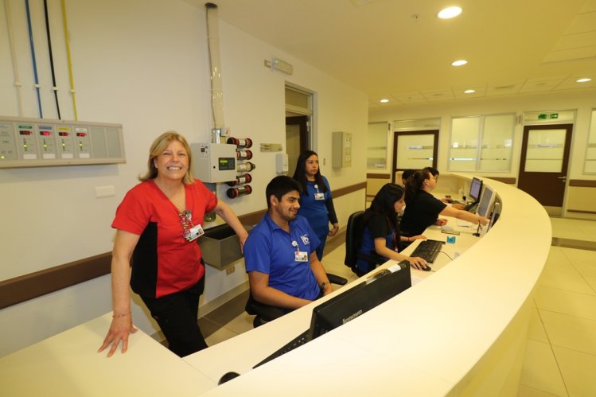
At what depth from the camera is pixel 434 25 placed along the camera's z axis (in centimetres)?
285

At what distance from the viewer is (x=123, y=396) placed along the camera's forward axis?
0.78m

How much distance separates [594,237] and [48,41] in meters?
7.65

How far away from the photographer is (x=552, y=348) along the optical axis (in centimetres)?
224

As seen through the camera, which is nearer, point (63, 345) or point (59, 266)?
point (63, 345)

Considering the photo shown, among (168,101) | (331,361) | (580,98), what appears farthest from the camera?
(580,98)

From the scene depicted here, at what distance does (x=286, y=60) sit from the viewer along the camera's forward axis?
3.57 m

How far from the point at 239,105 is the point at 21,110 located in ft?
5.61

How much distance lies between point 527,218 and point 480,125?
6444 mm

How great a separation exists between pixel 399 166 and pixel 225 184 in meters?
6.48

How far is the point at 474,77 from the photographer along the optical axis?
4852 millimetres

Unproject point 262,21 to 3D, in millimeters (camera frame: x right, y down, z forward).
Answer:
(-339, -1681, 2699)

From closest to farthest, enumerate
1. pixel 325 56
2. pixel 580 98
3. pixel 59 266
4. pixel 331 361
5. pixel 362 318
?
pixel 331 361 → pixel 362 318 → pixel 59 266 → pixel 325 56 → pixel 580 98

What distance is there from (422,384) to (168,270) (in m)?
1.32

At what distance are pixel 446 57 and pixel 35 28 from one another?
4.20 meters

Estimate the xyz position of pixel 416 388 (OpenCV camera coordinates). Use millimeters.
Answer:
(207, 332, 498)

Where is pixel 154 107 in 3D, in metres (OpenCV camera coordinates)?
(-1.12, -0.71, 2.22)

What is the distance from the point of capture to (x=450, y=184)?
602 centimetres

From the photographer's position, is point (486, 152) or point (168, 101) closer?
point (168, 101)

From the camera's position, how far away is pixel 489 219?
9.12 feet

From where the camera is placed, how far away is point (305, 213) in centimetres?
301

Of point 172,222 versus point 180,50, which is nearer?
point 172,222

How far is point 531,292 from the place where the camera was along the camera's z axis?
0.87 meters
